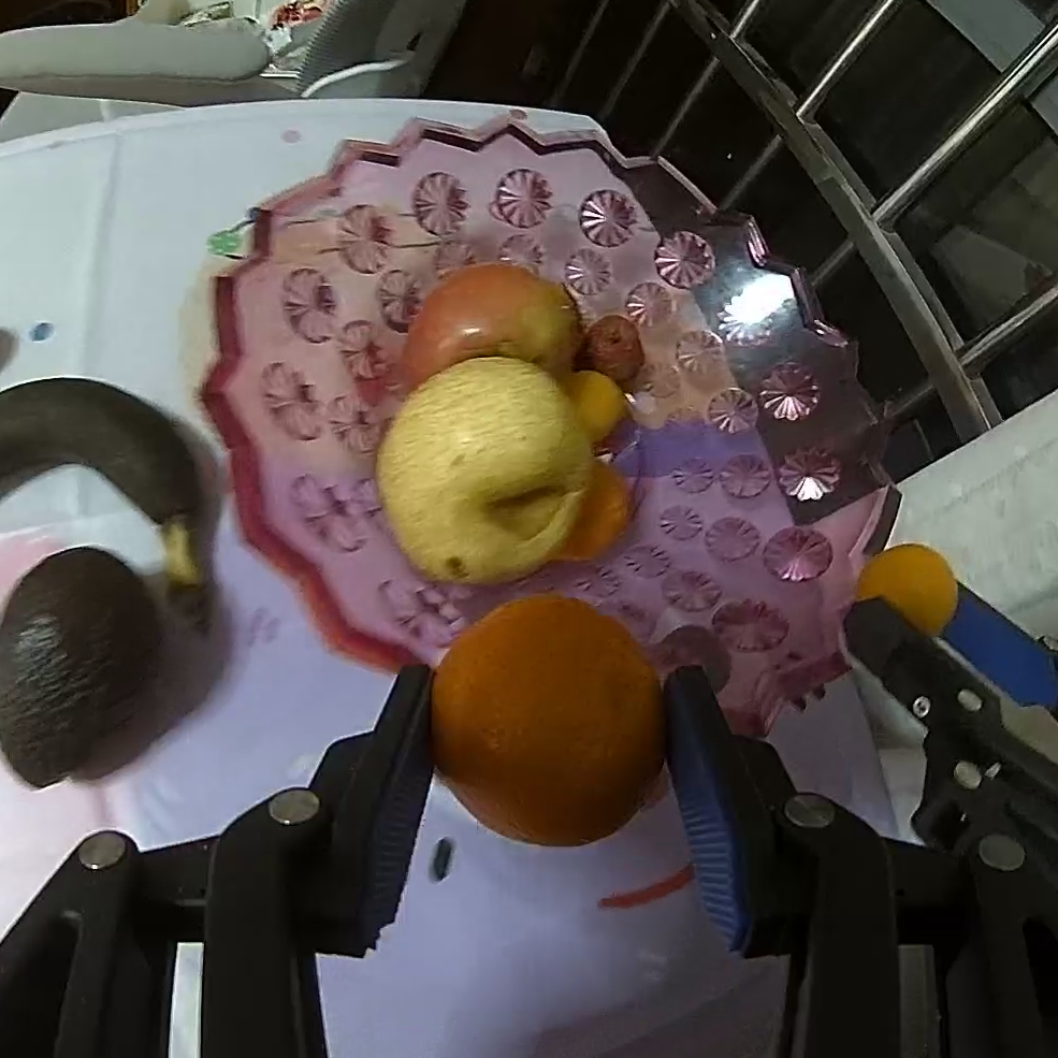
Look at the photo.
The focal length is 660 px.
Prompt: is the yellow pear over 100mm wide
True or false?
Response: false

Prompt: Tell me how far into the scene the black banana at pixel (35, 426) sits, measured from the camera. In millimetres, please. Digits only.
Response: 189

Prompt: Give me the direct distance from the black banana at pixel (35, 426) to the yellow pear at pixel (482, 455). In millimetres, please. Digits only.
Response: 170

